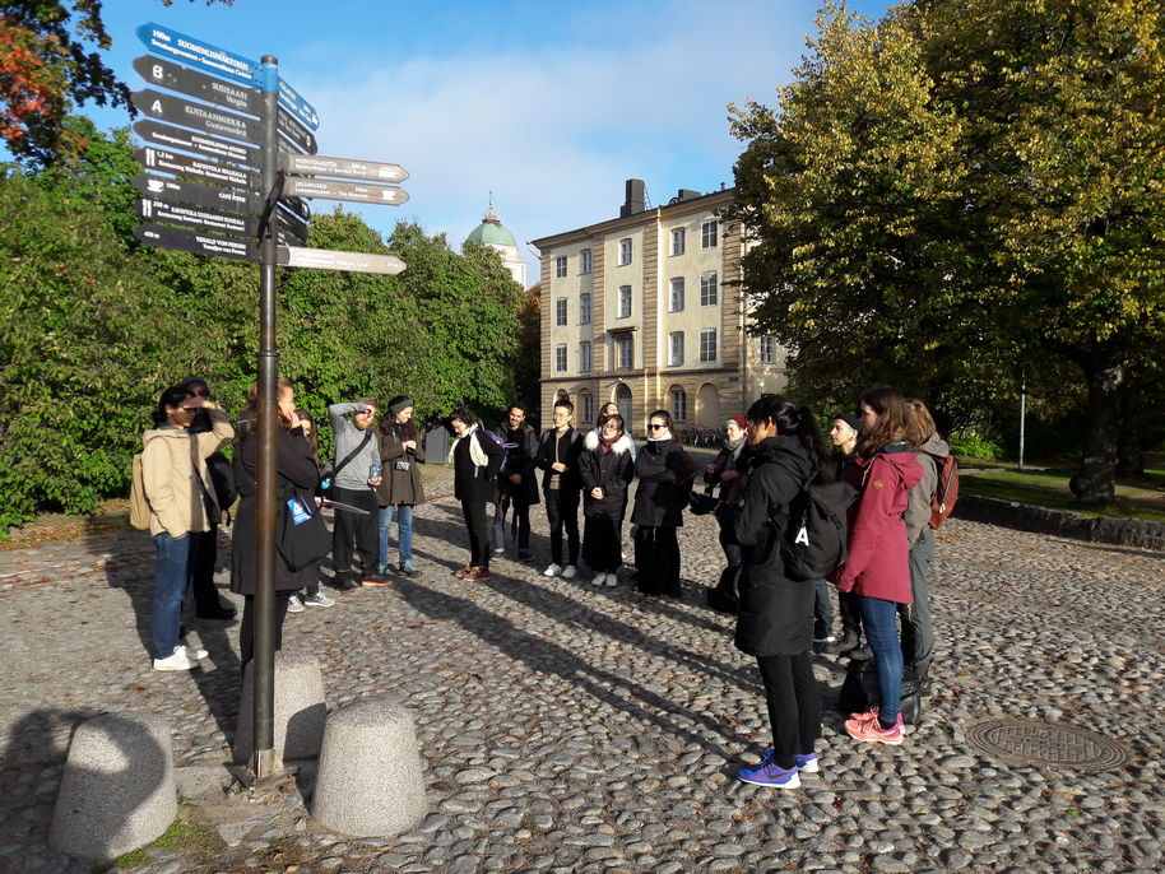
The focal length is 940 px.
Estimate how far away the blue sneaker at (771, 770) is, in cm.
406.1
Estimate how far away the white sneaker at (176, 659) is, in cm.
584.0
